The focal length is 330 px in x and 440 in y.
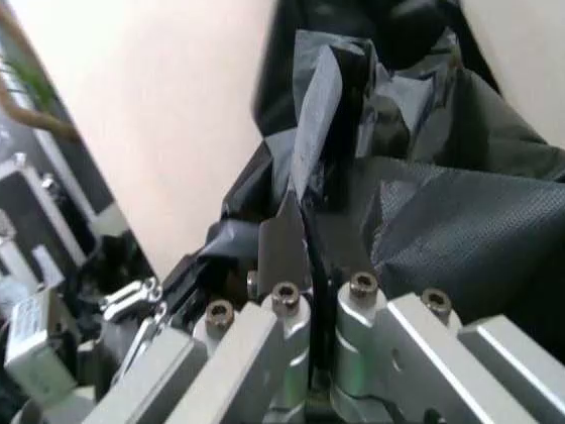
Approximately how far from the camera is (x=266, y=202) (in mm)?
238

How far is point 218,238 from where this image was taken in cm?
23.2

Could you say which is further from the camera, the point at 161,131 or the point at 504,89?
the point at 161,131

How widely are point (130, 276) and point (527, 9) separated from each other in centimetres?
97.2

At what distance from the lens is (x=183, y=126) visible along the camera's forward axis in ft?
1.961

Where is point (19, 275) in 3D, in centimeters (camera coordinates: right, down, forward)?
(-76.7, 13.8, 91.0)

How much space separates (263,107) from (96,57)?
39.7 cm

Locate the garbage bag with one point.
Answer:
(320, 101)

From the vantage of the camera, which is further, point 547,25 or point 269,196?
point 547,25

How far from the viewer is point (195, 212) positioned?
0.666 metres

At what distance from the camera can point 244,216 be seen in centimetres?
23.4

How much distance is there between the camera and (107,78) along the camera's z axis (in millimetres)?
625

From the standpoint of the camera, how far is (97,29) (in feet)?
1.938

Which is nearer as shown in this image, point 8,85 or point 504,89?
point 504,89

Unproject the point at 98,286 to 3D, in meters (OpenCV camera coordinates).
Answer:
(-0.514, 0.155, 0.885)

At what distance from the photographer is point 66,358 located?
0.675 ft

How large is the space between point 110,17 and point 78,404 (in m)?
0.537

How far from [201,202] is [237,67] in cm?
22.6
